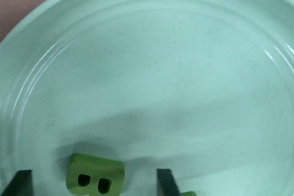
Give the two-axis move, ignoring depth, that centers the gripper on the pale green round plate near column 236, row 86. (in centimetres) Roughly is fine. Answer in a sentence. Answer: Correction is 8cm to the right and 5cm up.
